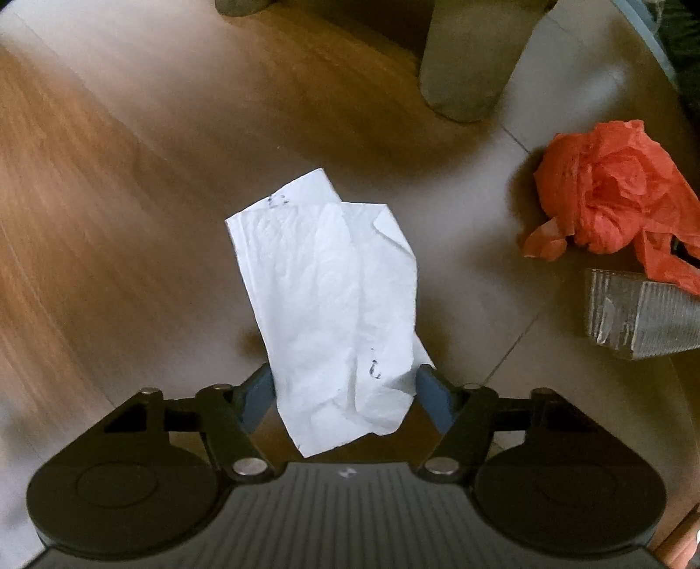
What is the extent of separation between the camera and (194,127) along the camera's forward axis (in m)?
0.157

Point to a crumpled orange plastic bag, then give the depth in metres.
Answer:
[608,197], 0.123 metres

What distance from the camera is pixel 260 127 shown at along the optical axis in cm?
15.7

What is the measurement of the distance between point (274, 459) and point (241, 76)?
22.4cm

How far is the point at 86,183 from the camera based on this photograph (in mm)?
157

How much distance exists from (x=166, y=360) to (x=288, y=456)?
0.290 ft

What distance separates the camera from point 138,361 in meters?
0.164

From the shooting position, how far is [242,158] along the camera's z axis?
158 millimetres

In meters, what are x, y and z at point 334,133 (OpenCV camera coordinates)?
(-0.006, -0.082, 0.159)

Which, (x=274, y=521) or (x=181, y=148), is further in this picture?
(x=181, y=148)

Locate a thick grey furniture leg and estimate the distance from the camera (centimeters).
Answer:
(473, 57), 12.4 centimeters

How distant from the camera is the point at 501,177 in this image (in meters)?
0.161

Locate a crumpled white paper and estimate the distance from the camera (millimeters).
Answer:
(332, 301), 135 millimeters

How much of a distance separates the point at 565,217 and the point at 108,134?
0.923 ft

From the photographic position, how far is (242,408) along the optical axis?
9.9 cm

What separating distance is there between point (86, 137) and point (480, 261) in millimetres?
268

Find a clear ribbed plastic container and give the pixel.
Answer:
[643, 315]

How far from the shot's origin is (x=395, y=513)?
0.147ft

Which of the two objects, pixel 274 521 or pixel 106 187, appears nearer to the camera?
pixel 274 521

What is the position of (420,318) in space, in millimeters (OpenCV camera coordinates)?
(38, 15, 165)
